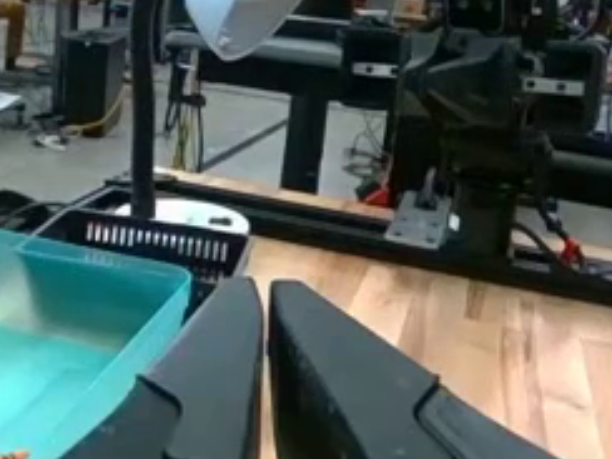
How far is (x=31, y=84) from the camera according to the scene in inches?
195.41

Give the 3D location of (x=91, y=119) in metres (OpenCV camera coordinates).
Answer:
(-1.236, -0.634, 4.533)

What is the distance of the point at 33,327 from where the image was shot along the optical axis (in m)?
0.54

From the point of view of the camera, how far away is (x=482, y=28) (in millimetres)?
600

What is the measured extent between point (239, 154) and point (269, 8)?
10.811ft

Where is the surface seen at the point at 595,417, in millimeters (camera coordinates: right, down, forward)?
(181, 118, 553)

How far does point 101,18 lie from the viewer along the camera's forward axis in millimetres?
5113

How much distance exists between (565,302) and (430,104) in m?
0.26

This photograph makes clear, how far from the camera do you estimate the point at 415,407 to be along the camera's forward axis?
0.07m

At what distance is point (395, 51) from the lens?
2.066 ft

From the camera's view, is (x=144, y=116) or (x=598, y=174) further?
(x=598, y=174)

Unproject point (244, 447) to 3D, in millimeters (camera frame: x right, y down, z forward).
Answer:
(-5, 17, 65)

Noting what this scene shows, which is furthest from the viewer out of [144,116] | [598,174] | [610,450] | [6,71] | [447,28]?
[6,71]

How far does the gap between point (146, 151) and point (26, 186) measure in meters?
3.03

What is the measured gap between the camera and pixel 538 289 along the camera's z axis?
760 millimetres

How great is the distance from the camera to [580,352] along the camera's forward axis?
25.55 inches

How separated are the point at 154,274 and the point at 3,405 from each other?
0.398 feet

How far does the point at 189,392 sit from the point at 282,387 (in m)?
0.02

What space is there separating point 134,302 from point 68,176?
11.078 feet

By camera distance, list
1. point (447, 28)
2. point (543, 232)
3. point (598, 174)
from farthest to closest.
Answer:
point (598, 174), point (543, 232), point (447, 28)

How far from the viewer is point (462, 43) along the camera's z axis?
0.60 metres

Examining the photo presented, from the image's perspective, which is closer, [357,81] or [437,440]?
[437,440]

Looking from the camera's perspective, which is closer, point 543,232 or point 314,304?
point 314,304
